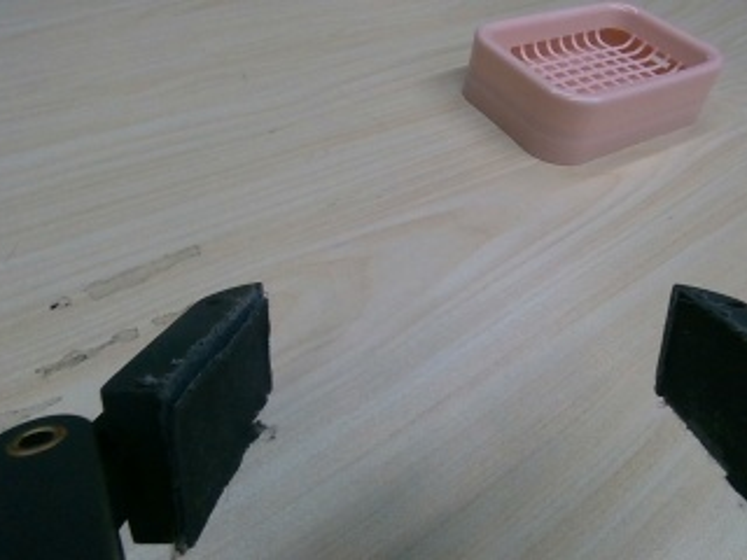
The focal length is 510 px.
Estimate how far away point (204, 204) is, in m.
0.20
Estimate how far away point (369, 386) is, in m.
0.16
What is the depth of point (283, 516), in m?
0.13
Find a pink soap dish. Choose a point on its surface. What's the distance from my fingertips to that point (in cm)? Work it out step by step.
Where the fingertips would meet: at (466, 309), depth: about 11.2 cm
Pink soap dish: at (589, 78), depth: about 26.9 cm
Forward = object depth - fingertip depth = 26.9 - 11.2 = 15.7 cm
Right of the fingertips: about 8.1 cm
Down from the fingertips: about -11.4 cm
Distance = sqrt(forward^2 + right^2 + down^2) = sqrt(15.7^2 + 8.1^2 + (-11.4)^2) = 21.0 cm
